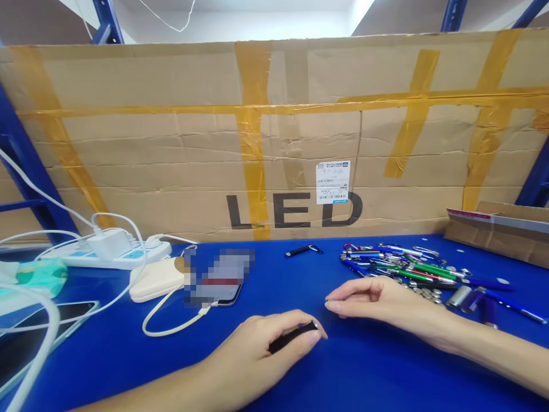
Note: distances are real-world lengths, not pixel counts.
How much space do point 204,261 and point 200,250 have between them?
0.04 metres

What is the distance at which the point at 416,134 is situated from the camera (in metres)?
0.37

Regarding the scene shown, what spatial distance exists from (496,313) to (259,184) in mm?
447

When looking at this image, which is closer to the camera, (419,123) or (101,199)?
(419,123)

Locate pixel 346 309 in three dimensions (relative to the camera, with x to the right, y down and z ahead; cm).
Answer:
(7.4, 14.2, 18.4)

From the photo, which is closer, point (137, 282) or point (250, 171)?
point (137, 282)

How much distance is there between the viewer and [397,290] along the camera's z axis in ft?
0.64

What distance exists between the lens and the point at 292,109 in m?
0.36

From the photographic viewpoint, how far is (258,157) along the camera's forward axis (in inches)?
15.41

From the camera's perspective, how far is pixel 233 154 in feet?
1.27

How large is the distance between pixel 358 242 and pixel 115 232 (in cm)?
53.0

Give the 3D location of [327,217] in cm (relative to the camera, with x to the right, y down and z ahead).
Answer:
(13.5, 3.8, 45.6)

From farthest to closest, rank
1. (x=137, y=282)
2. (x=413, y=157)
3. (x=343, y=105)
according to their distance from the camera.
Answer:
(x=413, y=157), (x=343, y=105), (x=137, y=282)

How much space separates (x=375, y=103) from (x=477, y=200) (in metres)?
0.42

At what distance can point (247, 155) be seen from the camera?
0.39 meters

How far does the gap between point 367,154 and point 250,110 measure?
27.1 cm

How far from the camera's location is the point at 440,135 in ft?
1.22

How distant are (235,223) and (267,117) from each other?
0.33 metres

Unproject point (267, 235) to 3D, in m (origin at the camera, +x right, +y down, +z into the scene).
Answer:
(-0.018, 0.103, 0.475)

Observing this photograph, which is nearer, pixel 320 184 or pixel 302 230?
pixel 320 184

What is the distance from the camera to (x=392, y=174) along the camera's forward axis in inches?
16.09

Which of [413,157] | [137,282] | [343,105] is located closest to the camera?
[137,282]

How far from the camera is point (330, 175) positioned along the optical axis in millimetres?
409
